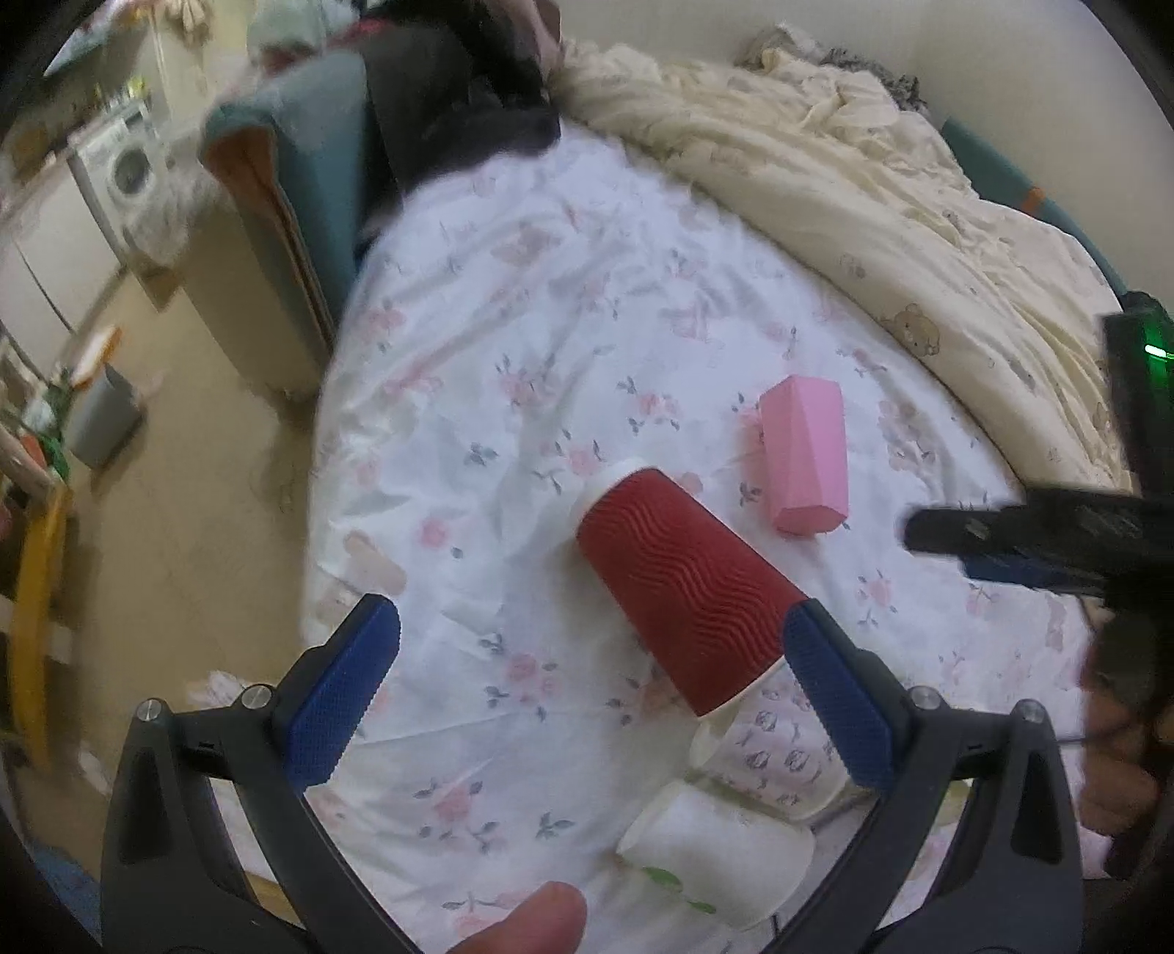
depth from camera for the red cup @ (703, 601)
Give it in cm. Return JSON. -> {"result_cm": 19}
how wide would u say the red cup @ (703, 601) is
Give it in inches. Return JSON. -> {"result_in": 3}
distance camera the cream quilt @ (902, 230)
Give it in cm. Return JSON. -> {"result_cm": 37}
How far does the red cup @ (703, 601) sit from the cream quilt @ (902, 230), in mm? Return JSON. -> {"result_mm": 487}
